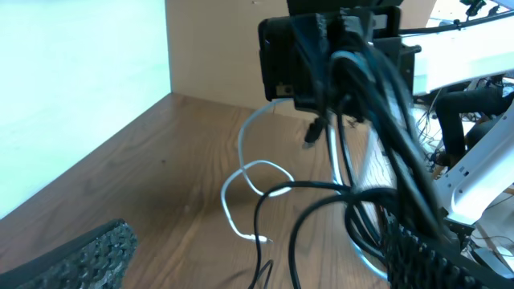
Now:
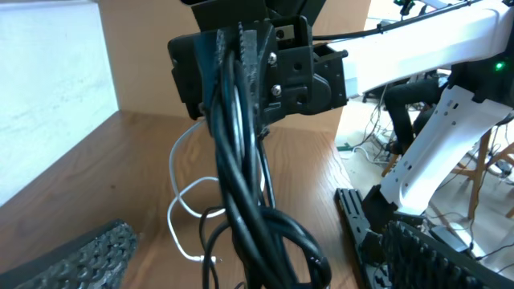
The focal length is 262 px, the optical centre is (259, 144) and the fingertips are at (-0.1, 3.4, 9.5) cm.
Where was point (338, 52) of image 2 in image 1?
[410, 47]
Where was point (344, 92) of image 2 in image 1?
[412, 89]
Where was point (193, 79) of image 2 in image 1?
[278, 63]
